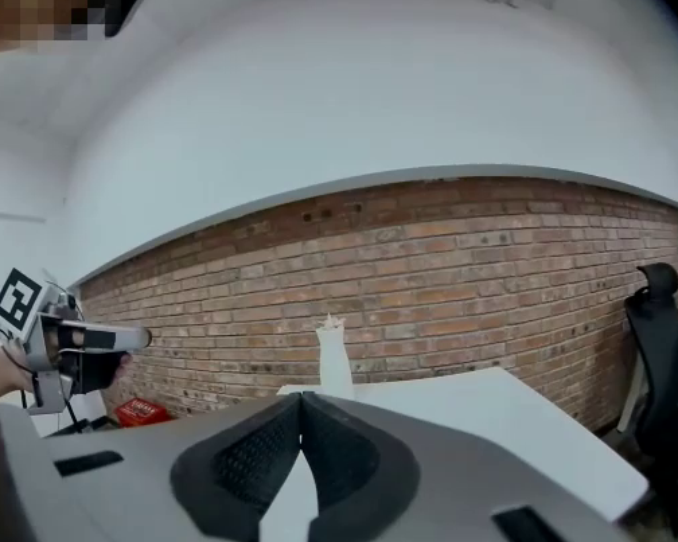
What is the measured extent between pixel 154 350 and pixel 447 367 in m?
1.49

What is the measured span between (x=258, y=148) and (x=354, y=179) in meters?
0.37

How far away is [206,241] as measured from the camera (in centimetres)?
81.4

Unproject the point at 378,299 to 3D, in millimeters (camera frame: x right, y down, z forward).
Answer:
(143, 100, 727)

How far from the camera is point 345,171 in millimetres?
618

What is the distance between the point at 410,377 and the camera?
2.282 feet

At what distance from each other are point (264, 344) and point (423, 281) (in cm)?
66.2

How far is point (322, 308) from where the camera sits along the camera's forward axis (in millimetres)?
745

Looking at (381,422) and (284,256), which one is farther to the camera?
(284,256)

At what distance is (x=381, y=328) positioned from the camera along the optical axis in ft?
2.36

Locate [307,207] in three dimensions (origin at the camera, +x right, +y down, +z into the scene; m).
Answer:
(-0.118, -0.247, 0.771)

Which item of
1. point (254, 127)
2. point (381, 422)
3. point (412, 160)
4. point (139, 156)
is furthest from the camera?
point (139, 156)

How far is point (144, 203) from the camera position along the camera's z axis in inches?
27.92

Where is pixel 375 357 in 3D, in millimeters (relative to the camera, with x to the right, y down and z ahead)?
(143, 314, 714)

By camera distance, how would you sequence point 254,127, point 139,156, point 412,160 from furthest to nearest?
point 139,156 > point 254,127 > point 412,160

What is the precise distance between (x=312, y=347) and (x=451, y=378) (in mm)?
514

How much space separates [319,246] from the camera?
2.490ft

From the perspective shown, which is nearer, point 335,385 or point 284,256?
point 335,385

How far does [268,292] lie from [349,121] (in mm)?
691

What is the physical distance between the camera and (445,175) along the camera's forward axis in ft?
2.16

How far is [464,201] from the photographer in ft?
2.34

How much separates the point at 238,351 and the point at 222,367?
13.7cm

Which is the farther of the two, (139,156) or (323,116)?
(139,156)
